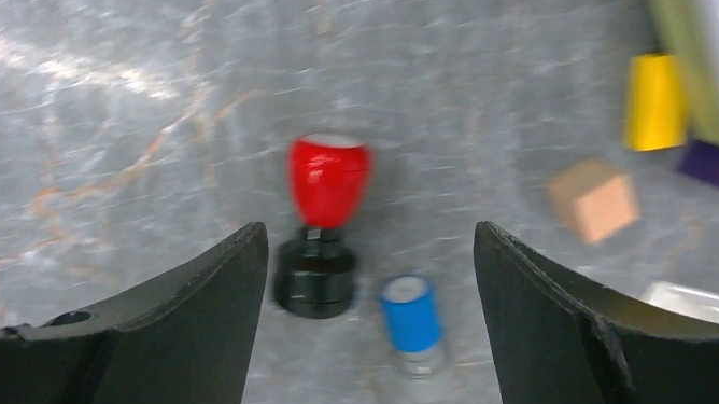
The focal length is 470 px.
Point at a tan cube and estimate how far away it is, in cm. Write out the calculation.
Location: (594, 199)
Endpoints: (574, 165), (614, 232)
Span in the image = √((614 - 574)² + (232 - 165)²) = 78 px
True span ≈ 4.0 cm
Depth = focal length × true span / span in the image = 470 × 4.0 / 78 = 24.1 cm
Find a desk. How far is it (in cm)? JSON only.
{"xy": [137, 49], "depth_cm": 18.7}
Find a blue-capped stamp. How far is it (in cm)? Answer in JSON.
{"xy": [411, 320], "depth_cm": 24.7}
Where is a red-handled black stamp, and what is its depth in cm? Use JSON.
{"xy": [322, 226], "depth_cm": 20.3}
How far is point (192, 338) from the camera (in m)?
0.09
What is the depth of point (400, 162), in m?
0.23
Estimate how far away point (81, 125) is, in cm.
19.2
